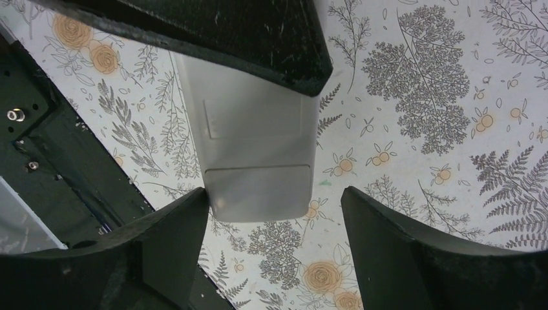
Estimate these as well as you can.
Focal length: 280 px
Question: What is the depth value of the surface at (x=415, y=39)? Answer in a sentence.
Answer: It's 24.3 centimeters away.

Question: What is the depth value of the surface at (x=212, y=66)? Answer in a sentence.
Answer: It's 9.7 centimeters away.

Question: What is the depth value of the surface at (x=210, y=113)? Answer in a sentence.
Answer: It's 10.8 centimeters away.

Question: What is the depth value of the surface at (x=228, y=191)? Answer in a sentence.
Answer: It's 13.4 centimeters away.

